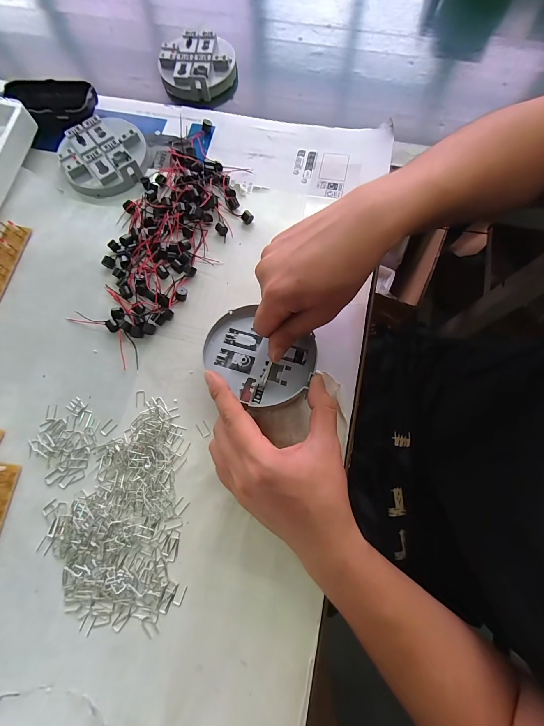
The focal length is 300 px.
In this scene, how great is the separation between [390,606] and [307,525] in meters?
0.081

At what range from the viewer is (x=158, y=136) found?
37.4cm

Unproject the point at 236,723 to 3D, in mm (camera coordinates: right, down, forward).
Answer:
(-27, 276, 229)

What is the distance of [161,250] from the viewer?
1.079ft

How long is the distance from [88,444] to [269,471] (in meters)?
0.189

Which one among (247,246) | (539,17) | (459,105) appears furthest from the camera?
(459,105)

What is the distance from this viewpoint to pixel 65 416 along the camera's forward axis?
0.293 m

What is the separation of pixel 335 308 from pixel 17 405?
0.320m

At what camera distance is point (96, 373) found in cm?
30.4

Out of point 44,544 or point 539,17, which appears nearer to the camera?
point 44,544

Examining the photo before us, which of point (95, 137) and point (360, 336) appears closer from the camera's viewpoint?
point (360, 336)

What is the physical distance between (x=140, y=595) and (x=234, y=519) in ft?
0.316

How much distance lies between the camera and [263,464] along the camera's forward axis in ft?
0.690

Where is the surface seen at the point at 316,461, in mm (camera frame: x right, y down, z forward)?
(34, 75, 227)

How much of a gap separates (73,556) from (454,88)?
3.530 ft

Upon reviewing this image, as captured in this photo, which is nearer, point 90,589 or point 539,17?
point 90,589

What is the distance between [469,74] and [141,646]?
1.093 metres

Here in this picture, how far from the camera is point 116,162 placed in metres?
0.349

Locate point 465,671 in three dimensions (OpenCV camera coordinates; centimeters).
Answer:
(14.5, 23.2, 22.5)

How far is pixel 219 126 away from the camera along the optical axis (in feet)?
1.243

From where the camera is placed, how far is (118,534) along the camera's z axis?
10.30 inches

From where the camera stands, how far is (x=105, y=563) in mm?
258

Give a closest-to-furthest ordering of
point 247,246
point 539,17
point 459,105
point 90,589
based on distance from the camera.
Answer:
point 90,589 → point 247,246 → point 539,17 → point 459,105
